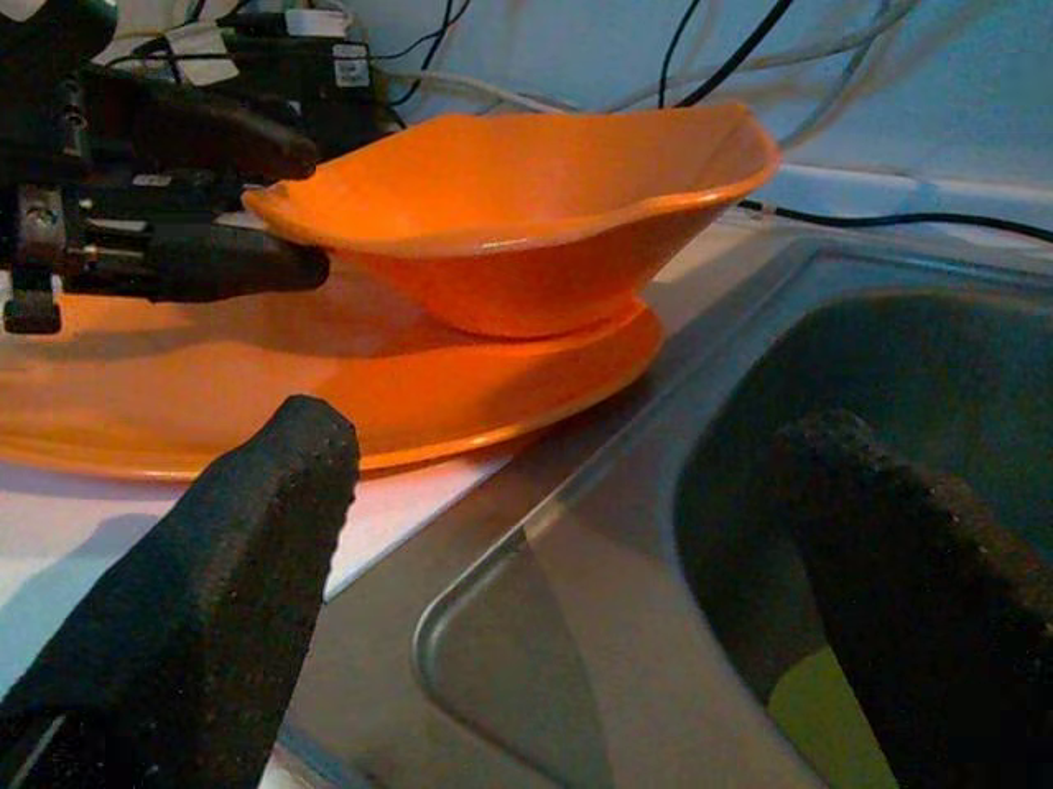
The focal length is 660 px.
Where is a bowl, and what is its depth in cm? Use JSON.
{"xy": [512, 206], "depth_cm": 33.8}
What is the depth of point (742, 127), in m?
0.271
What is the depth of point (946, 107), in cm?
41.5
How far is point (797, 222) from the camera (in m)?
0.461
